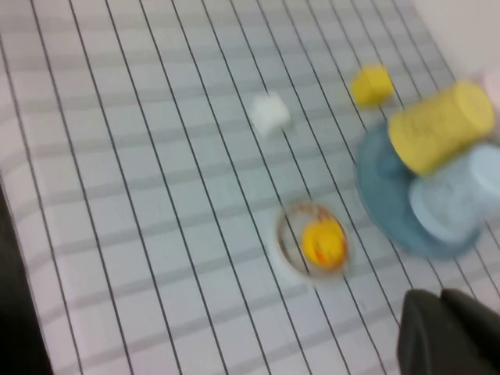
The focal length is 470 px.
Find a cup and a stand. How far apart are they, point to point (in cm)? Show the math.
Cup: pixel (448, 200), depth ≈ 42.9 cm
Stand: pixel (383, 194), depth ≈ 51.4 cm
Offset across the image ≈ 3.3 cm
Depth offset = 51.4 - 42.9 = 8.5 cm
Total distance = sqrt(offset across the image^2 + depth offset^2) = sqrt(3.3^2 + 8.5^2) = 9.1 cm
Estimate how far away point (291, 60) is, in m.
0.544
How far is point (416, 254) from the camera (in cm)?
49.3
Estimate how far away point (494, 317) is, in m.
0.096
